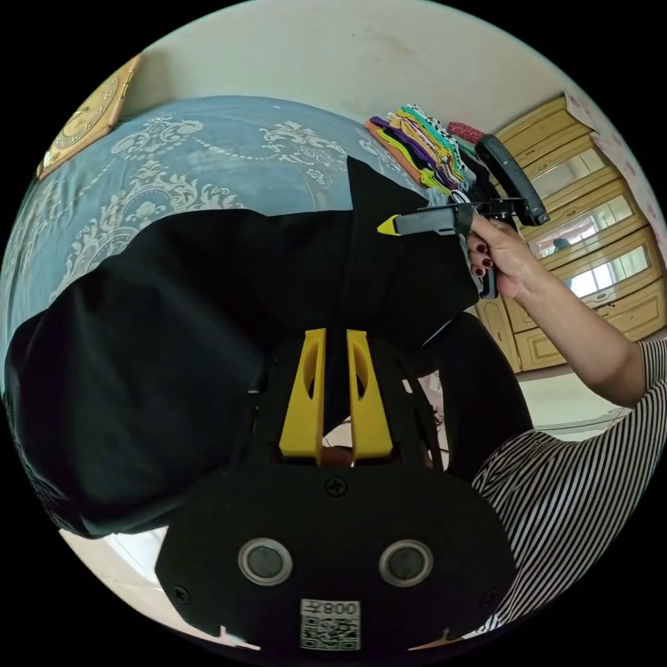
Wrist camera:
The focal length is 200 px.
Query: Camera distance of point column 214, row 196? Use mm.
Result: The camera is 243 mm from point column 214, row 196.
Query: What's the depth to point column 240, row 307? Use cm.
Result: Somewhere near 21.6 cm.
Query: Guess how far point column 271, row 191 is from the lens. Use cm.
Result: Estimated at 30.0 cm.
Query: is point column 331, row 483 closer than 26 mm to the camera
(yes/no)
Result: no
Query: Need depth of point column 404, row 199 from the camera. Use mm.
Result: That's 509 mm.
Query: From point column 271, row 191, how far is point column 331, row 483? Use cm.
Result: I get 42.8 cm.
